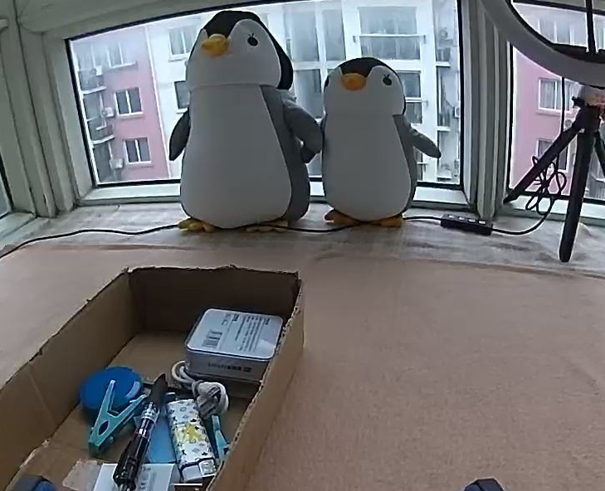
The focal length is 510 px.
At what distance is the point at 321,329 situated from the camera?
45.0cm

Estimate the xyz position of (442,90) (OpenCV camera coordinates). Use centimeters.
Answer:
(20.1, -22.7, 69.6)

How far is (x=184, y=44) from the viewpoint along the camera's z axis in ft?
2.49

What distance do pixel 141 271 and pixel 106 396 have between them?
0.14 m

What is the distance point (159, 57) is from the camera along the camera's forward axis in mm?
779

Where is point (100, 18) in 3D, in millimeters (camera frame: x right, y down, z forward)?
(-309, -380, 726)

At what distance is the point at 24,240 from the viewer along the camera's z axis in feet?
2.46

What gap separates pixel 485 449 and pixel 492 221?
1.441 ft

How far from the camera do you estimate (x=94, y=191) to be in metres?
0.89

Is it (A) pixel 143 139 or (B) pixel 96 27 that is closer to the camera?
(B) pixel 96 27

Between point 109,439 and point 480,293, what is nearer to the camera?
point 109,439

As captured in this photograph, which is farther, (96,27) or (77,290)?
(96,27)

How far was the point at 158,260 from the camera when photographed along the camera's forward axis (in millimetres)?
620

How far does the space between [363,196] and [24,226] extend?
0.58 m

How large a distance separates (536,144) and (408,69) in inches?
8.23

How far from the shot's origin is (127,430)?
33.3 centimetres

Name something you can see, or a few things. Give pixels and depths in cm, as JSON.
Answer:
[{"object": "black pen", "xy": [140, 439], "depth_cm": 27.6}, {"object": "open cardboard box", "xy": [255, 418], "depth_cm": 27.8}, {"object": "white plug adapter", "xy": [143, 484], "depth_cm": 25.2}, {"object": "patterned lighter", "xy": [192, 443], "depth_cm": 29.7}, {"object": "grey tin", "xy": [236, 346], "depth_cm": 36.5}]

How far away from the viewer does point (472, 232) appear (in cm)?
64.3
